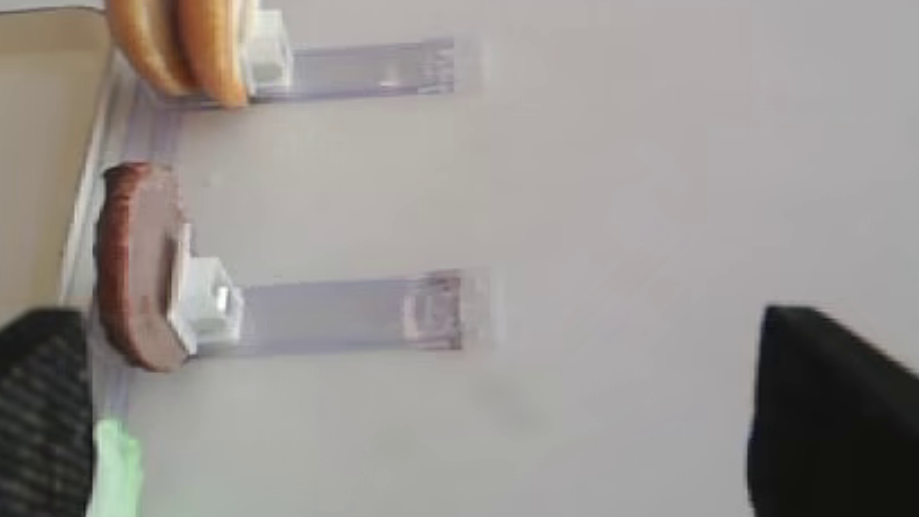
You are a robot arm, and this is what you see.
**Question:** How far in front of the end effector tip, along its axis, is the racked patty located at (x=141, y=265), in inches? Tell me briefly.
**Answer:** Roughly 11.2 inches.

**Question:** What direction, left or right, puts the gripper in line with the racked patty located at (x=141, y=265)? Tell me briefly.
**Answer:** Left.

